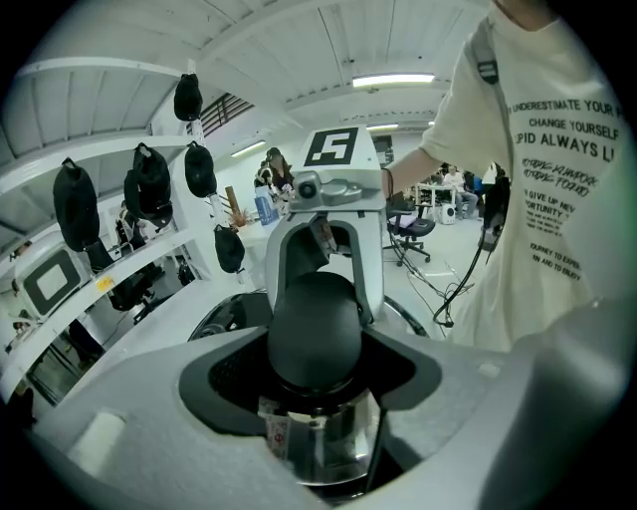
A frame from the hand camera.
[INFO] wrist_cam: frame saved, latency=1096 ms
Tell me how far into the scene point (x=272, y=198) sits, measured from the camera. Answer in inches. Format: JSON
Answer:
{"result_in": 65.4}
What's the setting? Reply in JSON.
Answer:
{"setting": "indoor workspace", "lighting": "ceiling lights"}
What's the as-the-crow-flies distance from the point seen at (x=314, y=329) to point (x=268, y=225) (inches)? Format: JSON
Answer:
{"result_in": 62.0}
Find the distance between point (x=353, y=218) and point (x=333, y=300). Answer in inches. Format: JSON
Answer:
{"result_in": 2.8}
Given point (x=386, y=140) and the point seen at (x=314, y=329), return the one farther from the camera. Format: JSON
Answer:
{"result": "point (x=386, y=140)"}
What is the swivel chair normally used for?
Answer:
Sitting on
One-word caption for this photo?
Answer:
Workshop
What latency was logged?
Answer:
1096 ms
